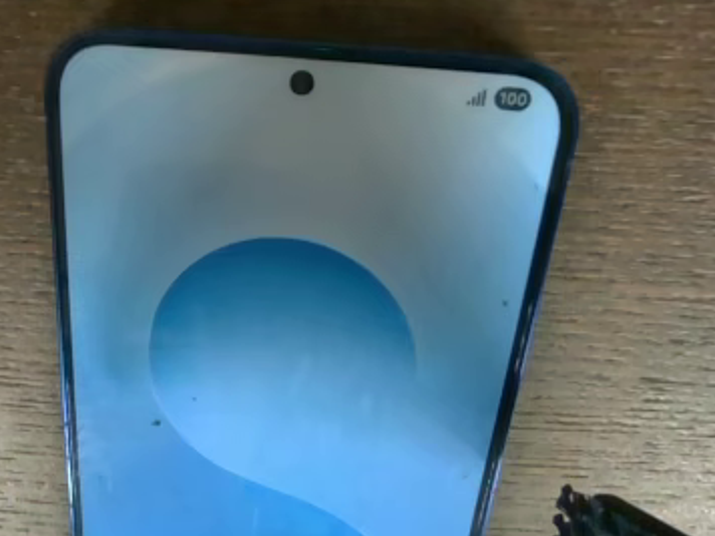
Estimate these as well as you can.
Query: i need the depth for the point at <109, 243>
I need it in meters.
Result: 0.102 m
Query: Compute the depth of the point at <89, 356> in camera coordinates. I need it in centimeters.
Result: 10.8 cm
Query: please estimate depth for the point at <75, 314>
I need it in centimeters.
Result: 10.6 cm
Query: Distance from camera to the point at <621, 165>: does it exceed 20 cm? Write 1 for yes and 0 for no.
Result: 0
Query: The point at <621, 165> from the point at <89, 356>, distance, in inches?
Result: 3.6 in
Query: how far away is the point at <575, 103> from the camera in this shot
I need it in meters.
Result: 0.101 m
